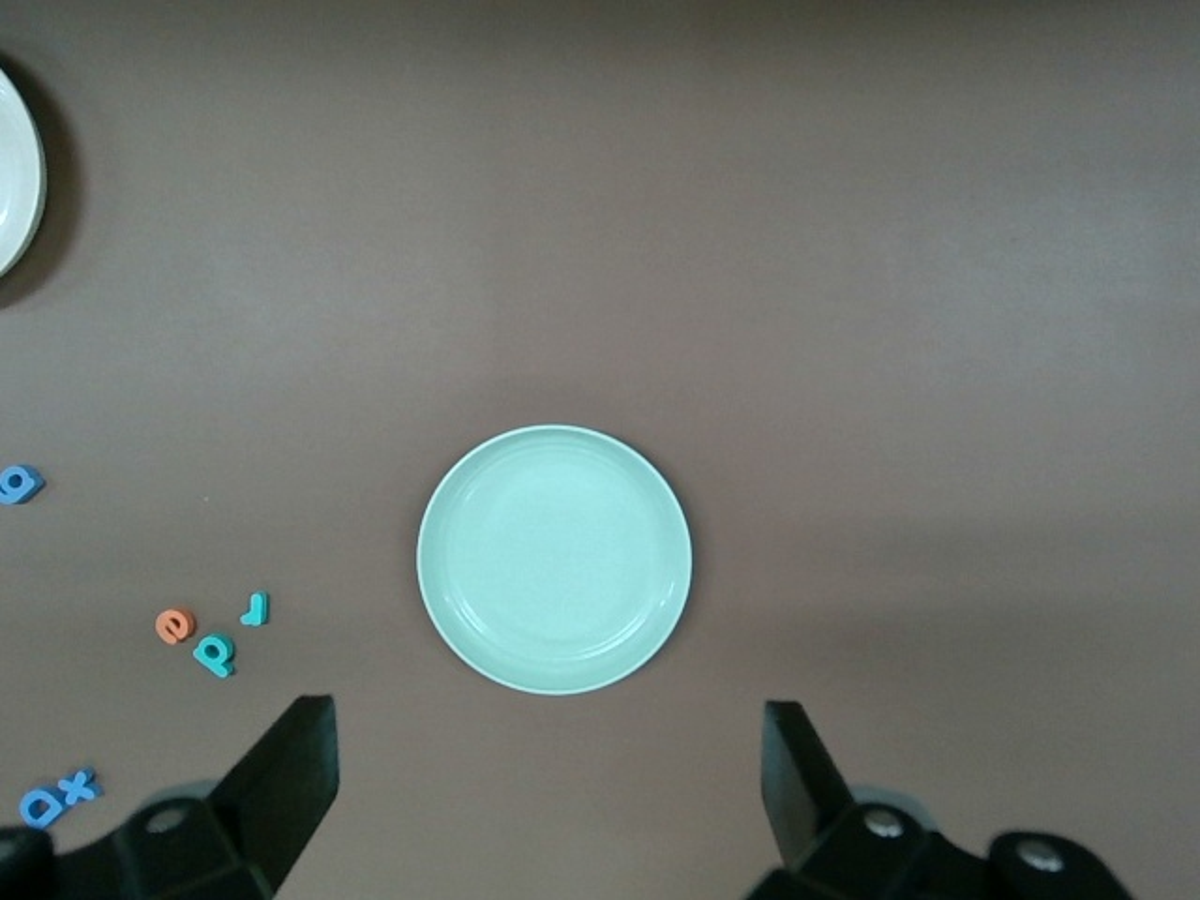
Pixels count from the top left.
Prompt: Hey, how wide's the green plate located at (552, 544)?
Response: About 19.8 centimeters

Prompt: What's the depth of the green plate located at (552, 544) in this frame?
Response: About 54.3 centimeters

